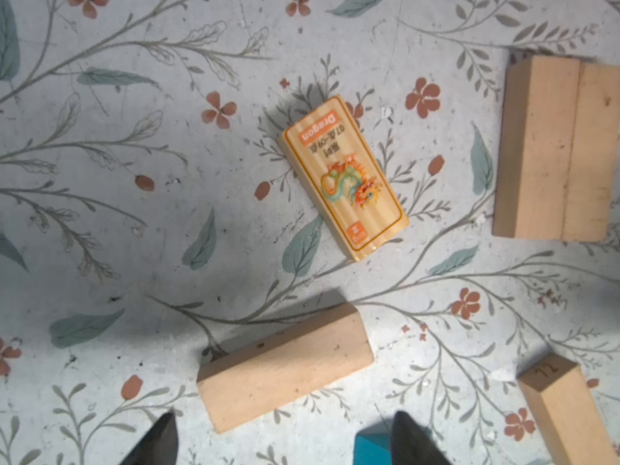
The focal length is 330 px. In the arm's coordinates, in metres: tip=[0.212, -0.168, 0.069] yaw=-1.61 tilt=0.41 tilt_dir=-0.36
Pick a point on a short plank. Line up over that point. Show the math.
Short plank: at (297, 361)
Going straight down, the gripper lands at: (265, 363)
Offset right in the image ~ 0.014 m
Offset up in the image ~ 0.000 m
Image right, in the arm's axes = (cos(yaw), sin(yaw)) = (cos(-1.61), sin(-1.61)) = (-0.039, -0.999)
Image up, in the arm's axes = (-sin(yaw), cos(yaw)) = (0.999, -0.039)
Move = offset right * image right + offset up * image up = 0.014 * (-0.039, -0.999) + 0.000 * (0.999, -0.039) = (-0.001, -0.014) m
Goal = tip + move = (0.212, -0.168) + (-0.001, -0.014) = (0.211, -0.182) m
Distance to move = sqrt((-0.001)**2 + (-0.014)**2) = 0.014 m
Lined up before moving (within 0.02 m)? 0.014 < 0.02, so yes
